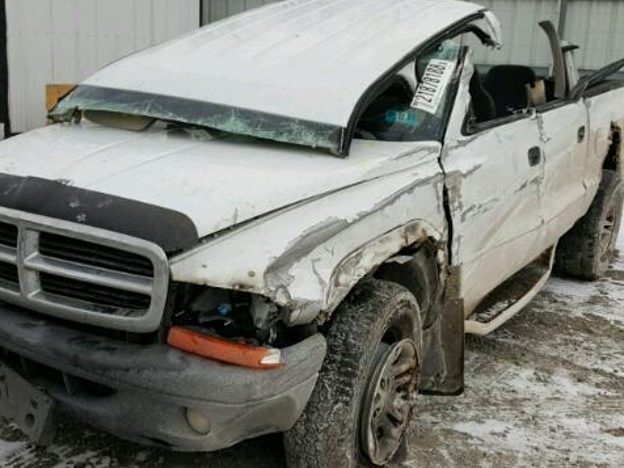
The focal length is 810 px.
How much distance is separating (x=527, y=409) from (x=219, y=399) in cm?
203

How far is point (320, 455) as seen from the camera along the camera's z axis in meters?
2.83

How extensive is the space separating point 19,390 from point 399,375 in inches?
55.3

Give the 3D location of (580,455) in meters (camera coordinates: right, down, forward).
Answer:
(1.13, 0.94, 3.52)

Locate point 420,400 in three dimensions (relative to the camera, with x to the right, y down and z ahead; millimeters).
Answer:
(519, 800, 3962)

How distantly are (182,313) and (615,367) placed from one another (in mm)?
2903

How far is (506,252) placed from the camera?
4.16m

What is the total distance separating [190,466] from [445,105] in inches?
72.3

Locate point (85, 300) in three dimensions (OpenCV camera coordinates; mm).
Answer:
(-723, 214, 2577)

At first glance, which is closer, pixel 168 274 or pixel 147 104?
pixel 168 274

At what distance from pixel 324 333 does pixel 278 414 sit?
39cm

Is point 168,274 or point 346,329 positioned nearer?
point 168,274

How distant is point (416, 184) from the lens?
318cm

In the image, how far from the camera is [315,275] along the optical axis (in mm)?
2542

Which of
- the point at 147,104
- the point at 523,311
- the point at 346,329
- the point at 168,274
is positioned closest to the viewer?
the point at 168,274

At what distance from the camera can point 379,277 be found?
10.8 feet

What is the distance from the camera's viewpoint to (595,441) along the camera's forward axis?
12.0 feet

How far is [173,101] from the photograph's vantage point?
11.3 feet

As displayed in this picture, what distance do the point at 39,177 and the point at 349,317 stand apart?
117 cm

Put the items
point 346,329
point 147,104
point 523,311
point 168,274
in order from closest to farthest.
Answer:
point 168,274, point 346,329, point 147,104, point 523,311

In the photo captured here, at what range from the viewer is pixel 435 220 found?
333cm

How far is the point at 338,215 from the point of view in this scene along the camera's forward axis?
2748mm

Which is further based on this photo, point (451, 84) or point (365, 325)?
point (451, 84)
